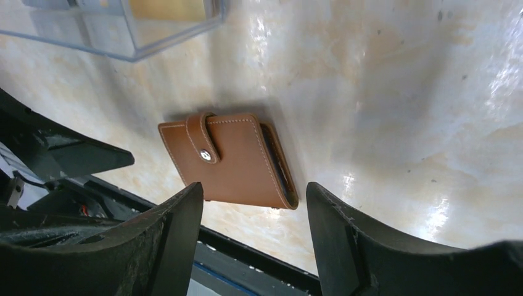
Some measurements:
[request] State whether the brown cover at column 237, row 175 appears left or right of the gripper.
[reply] left
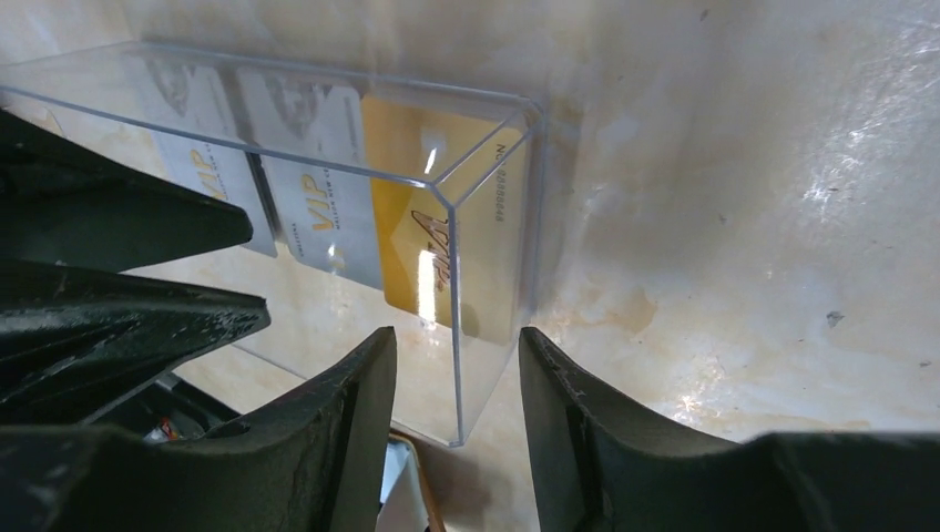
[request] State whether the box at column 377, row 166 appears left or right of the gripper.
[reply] left
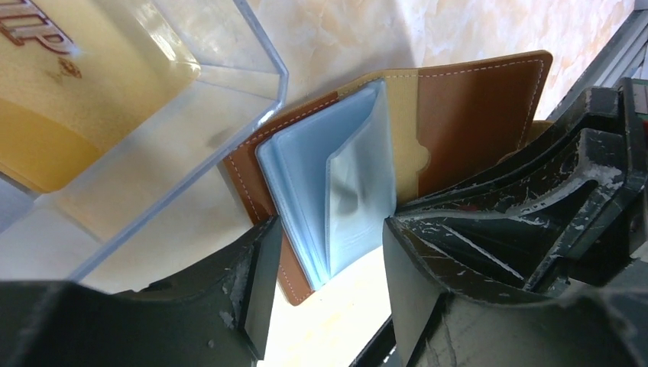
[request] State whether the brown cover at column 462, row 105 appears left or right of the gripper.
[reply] right
